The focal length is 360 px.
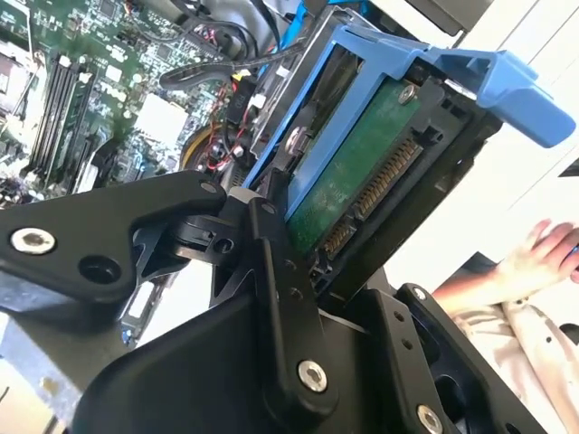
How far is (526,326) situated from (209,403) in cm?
87.0

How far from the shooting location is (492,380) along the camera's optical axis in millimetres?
94

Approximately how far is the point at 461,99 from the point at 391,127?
0.77 inches

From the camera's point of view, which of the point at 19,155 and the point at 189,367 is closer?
the point at 189,367

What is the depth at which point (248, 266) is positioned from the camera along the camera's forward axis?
0.318 feet

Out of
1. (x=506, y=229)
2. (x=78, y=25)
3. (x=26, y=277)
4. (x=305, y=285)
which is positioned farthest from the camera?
(x=506, y=229)

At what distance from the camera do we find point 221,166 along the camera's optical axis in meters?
0.384

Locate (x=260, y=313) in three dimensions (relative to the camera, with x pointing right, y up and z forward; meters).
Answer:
(-0.006, -0.022, 0.080)

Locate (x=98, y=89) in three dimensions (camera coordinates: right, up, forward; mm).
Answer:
(-198, 132, 370)

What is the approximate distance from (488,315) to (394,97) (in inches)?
32.42

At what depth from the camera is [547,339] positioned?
715mm

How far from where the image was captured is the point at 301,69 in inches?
9.52

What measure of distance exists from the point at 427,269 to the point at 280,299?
48.5cm

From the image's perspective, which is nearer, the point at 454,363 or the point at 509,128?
the point at 454,363

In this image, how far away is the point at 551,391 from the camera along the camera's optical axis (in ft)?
2.188

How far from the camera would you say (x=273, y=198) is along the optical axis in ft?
0.447

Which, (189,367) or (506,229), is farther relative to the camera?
(506,229)

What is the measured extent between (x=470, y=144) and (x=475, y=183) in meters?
0.400

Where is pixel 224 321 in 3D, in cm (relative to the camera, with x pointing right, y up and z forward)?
(-1.4, -2.3, 7.7)

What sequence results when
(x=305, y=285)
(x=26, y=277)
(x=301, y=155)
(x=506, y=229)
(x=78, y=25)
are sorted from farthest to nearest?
1. (x=506, y=229)
2. (x=78, y=25)
3. (x=301, y=155)
4. (x=305, y=285)
5. (x=26, y=277)

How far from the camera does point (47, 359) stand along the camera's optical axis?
61mm

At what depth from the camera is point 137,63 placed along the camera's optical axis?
35.8 centimetres

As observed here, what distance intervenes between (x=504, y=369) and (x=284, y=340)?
83.6 cm
